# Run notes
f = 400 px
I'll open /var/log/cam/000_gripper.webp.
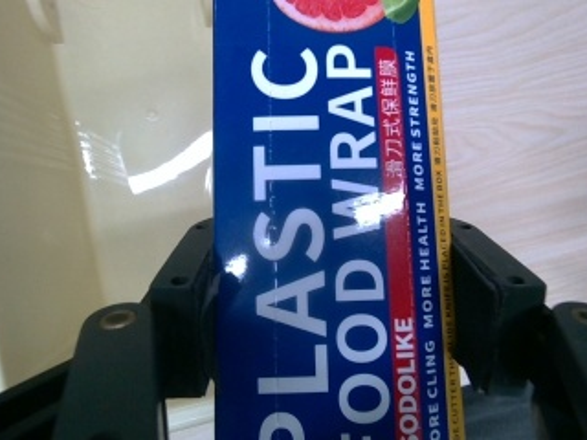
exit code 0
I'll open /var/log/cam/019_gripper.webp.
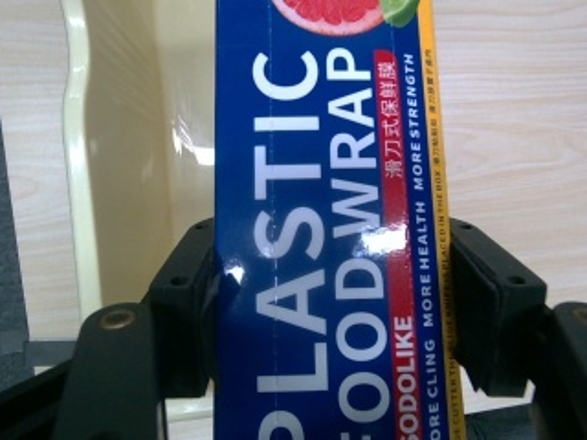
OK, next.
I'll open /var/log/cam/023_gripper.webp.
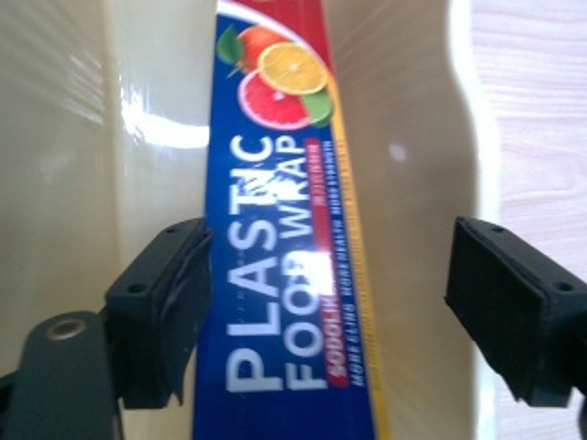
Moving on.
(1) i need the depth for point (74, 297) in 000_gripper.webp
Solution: Roughly 28.8 cm from the viewpoint.
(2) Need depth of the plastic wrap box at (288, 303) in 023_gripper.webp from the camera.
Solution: Looks like 12.5 cm.
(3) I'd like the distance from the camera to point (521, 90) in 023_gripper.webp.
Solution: Roughly 31.5 cm from the viewpoint.
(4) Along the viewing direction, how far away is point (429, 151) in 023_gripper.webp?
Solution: Roughly 16.0 cm from the viewpoint.
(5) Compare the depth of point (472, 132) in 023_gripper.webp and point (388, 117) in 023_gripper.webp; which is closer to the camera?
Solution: Point (472, 132) in 023_gripper.webp, it seems.
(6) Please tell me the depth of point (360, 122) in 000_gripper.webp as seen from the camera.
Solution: It's 9.0 cm away.
